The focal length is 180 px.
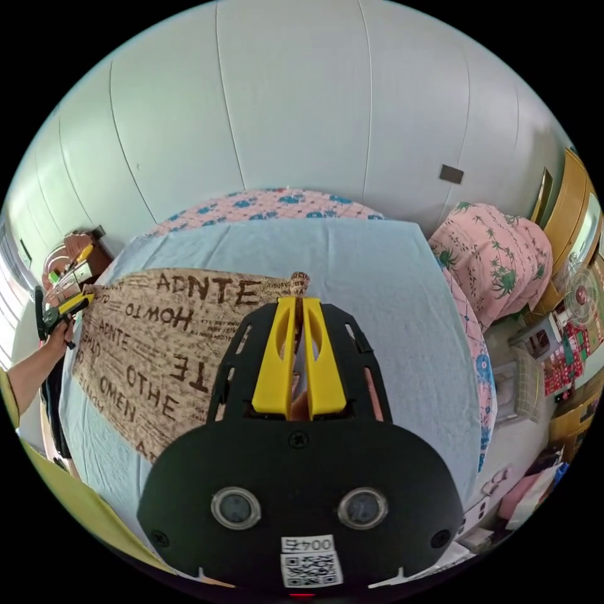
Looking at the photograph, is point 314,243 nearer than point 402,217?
Yes

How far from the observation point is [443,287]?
1.005ft

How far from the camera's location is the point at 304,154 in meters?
0.566

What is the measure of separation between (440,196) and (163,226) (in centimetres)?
142.3

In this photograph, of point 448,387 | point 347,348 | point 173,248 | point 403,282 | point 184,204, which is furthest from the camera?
point 184,204

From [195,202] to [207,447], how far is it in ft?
3.247

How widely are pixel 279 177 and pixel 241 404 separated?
849mm

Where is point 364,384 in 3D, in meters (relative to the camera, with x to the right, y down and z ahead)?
(0.027, 0.032, 0.066)

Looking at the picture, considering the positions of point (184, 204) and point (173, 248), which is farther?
point (184, 204)

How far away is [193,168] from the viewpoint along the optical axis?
0.550 meters

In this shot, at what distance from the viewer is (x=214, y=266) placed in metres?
0.390

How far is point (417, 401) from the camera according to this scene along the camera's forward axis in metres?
0.201

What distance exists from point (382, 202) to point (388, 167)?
0.189 meters

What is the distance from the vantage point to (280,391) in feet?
0.213

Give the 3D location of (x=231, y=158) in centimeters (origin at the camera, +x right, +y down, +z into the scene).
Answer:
(-29.3, -62.7, 55.2)

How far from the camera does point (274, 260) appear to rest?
14.93 inches

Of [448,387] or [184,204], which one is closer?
[448,387]

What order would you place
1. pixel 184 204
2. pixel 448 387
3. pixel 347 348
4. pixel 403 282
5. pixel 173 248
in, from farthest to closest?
1. pixel 184 204
2. pixel 173 248
3. pixel 403 282
4. pixel 448 387
5. pixel 347 348

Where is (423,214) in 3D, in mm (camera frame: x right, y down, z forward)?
(711, -539, 784)

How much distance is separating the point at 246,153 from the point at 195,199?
340mm

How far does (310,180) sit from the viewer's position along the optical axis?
0.669 m

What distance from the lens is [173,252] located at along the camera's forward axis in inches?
17.79

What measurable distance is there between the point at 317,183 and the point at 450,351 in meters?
0.799
